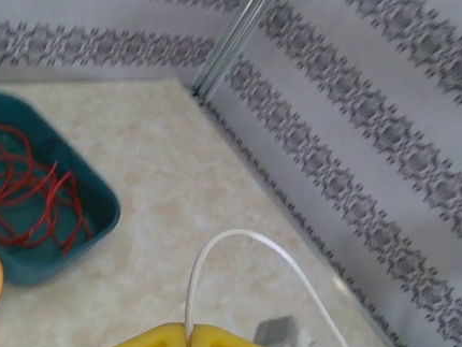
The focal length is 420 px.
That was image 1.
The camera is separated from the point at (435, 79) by 26 inches.
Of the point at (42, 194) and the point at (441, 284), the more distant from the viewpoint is the point at (441, 284).
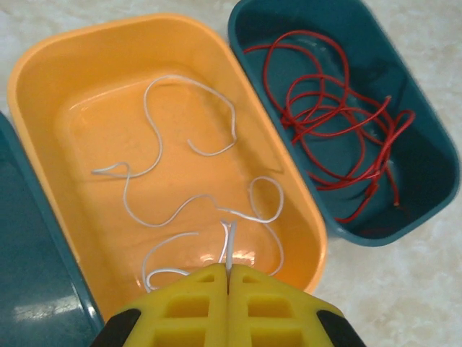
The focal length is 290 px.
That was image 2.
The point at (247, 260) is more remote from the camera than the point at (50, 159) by 2 inches.
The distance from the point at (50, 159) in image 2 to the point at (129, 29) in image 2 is 5 inches.
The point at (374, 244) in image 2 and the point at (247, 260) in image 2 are 4 inches apart.
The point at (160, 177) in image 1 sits 26 inches from the camera.
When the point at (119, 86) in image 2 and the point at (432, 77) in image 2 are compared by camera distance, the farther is the point at (432, 77) in image 2.
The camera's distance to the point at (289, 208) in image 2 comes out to 9 inches.
